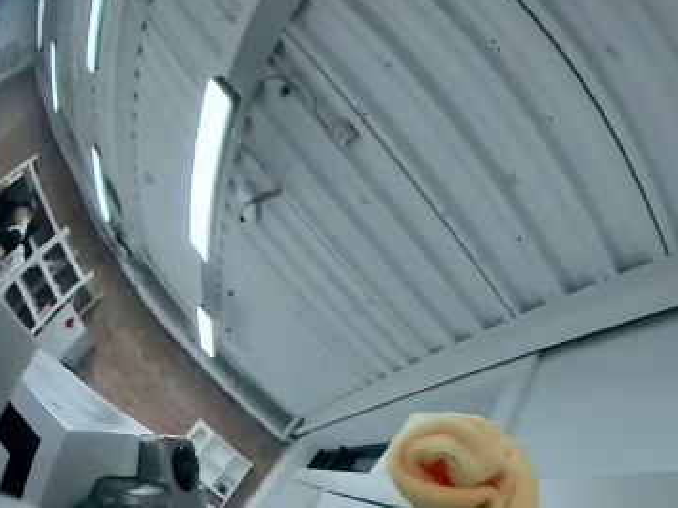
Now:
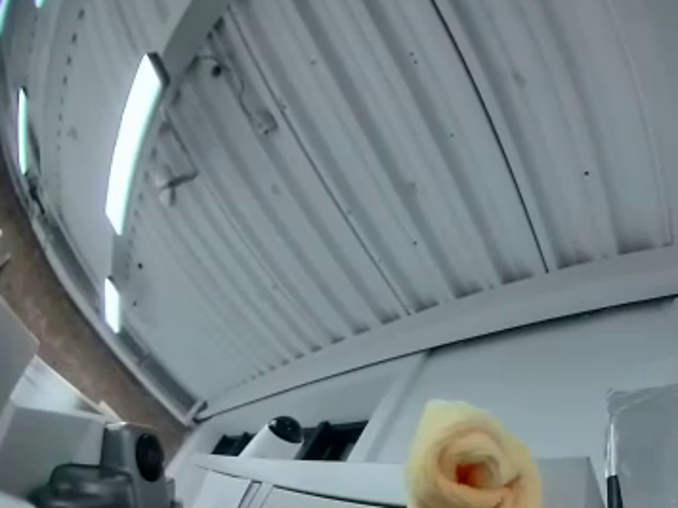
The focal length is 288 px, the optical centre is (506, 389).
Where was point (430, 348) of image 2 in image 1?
[542, 349]
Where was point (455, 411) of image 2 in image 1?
moved
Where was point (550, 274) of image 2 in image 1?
[672, 257]
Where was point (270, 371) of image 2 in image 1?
[367, 385]
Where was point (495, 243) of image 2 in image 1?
[608, 229]
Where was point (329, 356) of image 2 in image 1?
[430, 366]
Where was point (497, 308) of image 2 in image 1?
[614, 300]
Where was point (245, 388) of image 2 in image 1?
[342, 403]
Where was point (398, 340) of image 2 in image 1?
[504, 344]
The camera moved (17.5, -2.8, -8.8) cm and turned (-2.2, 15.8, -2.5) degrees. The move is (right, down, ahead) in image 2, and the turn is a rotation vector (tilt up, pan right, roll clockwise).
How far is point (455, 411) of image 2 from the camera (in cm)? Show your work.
In image 1: it moved, so can't triangulate
Depth ≈ 10.5 cm
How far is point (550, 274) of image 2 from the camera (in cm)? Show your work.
In image 1: (672, 257)
Lens distortion: too large to triangulate
Depth ≈ 112.2 cm
